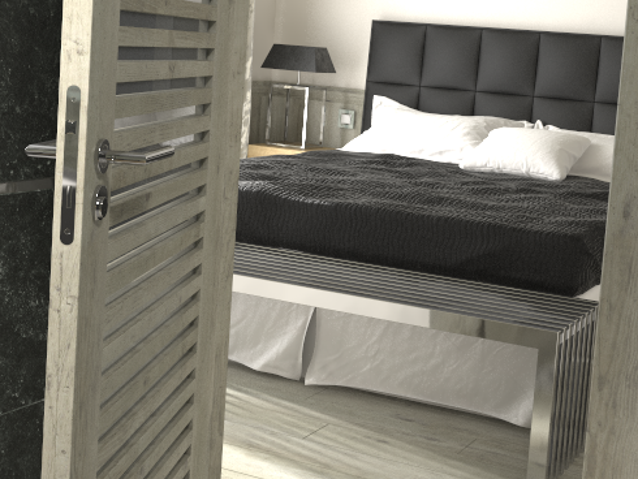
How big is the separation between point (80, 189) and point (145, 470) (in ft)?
2.65

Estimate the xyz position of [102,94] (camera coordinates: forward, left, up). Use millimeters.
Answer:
(1978, 373, 252)

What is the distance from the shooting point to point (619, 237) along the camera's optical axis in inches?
88.9

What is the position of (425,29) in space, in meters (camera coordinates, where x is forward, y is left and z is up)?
(7.51, -0.71, 1.41)

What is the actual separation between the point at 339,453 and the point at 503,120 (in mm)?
3528

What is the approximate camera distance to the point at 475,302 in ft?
13.5

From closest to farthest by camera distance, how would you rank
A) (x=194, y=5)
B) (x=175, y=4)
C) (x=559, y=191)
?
1. (x=175, y=4)
2. (x=194, y=5)
3. (x=559, y=191)

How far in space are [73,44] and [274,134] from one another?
20.9 feet

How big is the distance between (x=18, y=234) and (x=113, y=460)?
0.66 meters

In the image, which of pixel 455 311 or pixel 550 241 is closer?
pixel 455 311

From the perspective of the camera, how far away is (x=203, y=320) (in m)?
2.91

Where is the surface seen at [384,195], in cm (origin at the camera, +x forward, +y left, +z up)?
(515, -30, 20)

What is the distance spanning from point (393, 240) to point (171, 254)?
2254 millimetres

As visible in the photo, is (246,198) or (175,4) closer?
(175,4)

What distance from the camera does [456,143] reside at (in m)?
6.88

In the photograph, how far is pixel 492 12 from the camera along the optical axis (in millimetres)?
7371

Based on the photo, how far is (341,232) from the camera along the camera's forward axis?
4.81 meters

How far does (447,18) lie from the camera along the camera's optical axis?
24.7ft

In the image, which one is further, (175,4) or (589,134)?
(589,134)

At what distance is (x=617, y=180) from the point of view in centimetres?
225

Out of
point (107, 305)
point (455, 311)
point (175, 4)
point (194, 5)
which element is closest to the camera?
point (107, 305)

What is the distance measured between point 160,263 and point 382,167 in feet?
12.7

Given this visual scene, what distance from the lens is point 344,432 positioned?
433 centimetres
